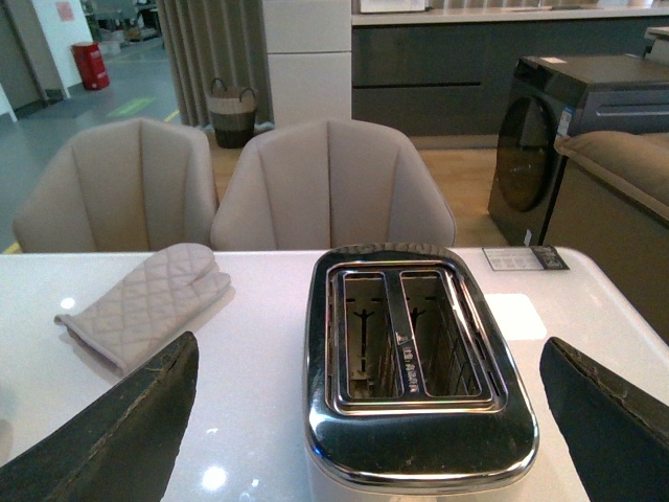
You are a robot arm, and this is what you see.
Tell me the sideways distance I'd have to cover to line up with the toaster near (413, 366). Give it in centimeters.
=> right 4.9
